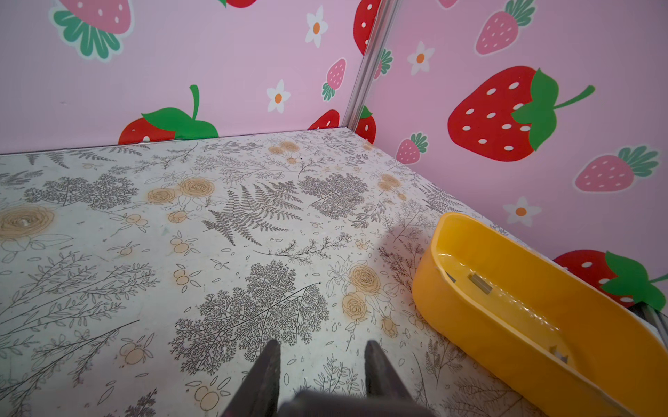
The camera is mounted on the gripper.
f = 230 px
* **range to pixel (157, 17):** 0.30 m.
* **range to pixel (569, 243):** 0.48 m.
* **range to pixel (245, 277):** 0.23 m.
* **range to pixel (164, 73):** 0.34 m.
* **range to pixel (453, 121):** 0.55 m.
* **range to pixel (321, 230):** 0.32 m.
